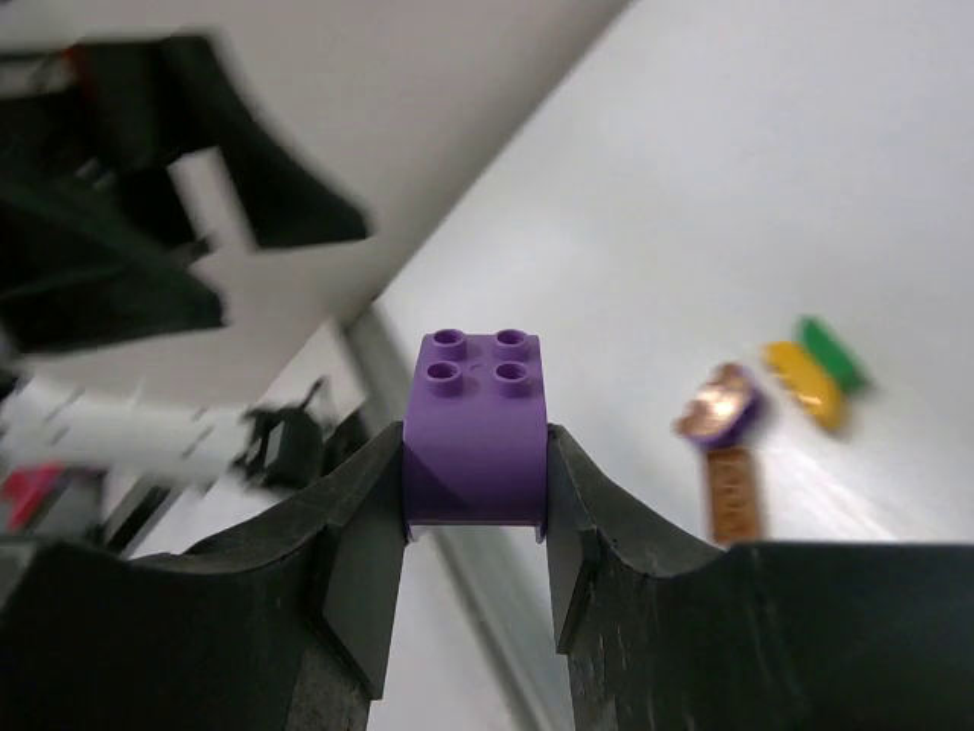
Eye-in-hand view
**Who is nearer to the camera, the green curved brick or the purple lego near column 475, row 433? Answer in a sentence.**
Comparing how far the green curved brick and the purple lego near column 475, row 433 are from the camera, the nearer is the purple lego.

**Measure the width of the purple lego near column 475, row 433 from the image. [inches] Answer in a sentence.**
The purple lego near column 475, row 433 has a width of 1.2 inches.

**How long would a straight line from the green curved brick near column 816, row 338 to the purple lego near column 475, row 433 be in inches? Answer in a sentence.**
The estimated distance from the purple lego near column 475, row 433 to the green curved brick near column 816, row 338 is 13.0 inches.

